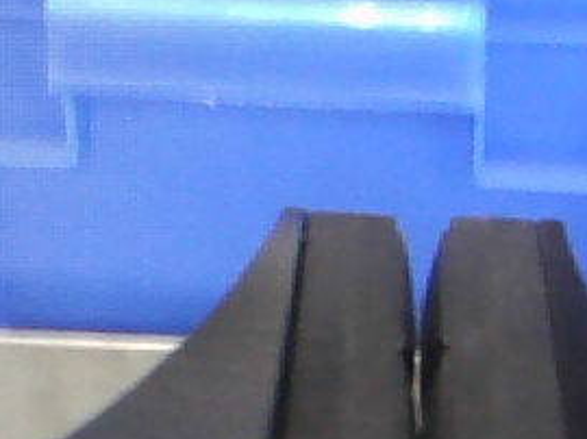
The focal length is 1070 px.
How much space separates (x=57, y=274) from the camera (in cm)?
33.0

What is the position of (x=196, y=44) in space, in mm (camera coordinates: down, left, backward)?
(-41, 23, -254)

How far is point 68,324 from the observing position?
1.134ft

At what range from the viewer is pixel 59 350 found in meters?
0.337

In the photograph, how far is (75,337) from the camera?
33.7 cm

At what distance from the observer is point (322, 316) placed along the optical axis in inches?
4.06

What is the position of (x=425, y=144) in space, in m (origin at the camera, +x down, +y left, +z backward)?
(-0.019, -0.034, -0.280)

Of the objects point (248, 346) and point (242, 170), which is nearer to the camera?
point (248, 346)

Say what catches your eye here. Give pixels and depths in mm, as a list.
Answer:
- blue crate [307, 14]: 248 mm

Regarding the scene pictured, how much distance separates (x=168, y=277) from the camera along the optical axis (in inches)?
12.81

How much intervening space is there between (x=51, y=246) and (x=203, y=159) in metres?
0.059

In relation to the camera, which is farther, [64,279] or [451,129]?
[64,279]

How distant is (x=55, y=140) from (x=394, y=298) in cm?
20.6

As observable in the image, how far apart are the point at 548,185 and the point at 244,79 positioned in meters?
0.087

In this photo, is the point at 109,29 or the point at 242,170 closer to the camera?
the point at 109,29

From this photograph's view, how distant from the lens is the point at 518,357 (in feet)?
0.316

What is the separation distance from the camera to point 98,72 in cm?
26.2

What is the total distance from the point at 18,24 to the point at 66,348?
0.356ft
